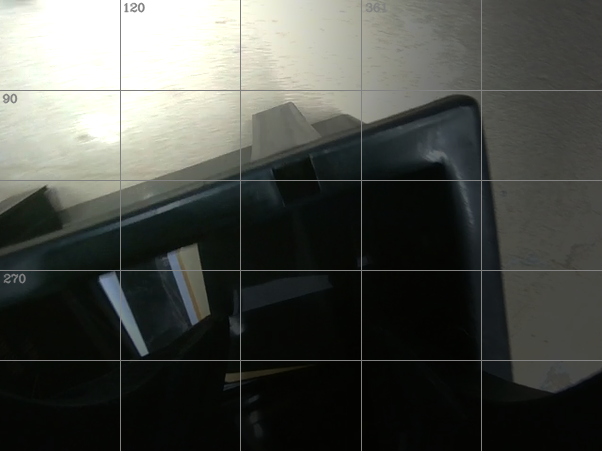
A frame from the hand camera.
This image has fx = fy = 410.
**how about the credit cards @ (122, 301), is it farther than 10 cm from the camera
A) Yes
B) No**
A

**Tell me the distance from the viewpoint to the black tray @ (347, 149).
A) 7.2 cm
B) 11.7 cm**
A

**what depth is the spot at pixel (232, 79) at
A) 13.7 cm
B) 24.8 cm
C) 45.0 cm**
A

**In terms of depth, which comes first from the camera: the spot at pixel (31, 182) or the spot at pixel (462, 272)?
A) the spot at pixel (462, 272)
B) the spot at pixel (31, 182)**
A

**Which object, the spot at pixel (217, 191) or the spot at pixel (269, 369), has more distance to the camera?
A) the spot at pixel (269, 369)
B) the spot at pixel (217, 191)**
A

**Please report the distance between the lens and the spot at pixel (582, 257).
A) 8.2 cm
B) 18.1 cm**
B

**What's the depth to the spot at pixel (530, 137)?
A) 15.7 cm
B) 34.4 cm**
A

